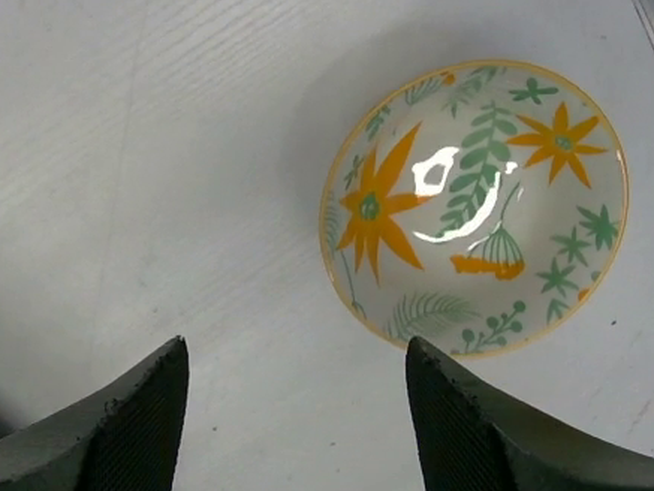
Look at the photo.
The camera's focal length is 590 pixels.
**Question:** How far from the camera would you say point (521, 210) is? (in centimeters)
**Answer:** 27.3 centimeters

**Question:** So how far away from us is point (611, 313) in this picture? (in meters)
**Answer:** 0.308 meters

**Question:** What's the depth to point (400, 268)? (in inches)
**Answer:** 10.9 inches

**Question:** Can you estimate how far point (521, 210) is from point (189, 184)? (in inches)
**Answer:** 6.1 inches

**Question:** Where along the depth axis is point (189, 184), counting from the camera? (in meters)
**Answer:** 0.274 meters

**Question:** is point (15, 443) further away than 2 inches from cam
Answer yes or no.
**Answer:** yes

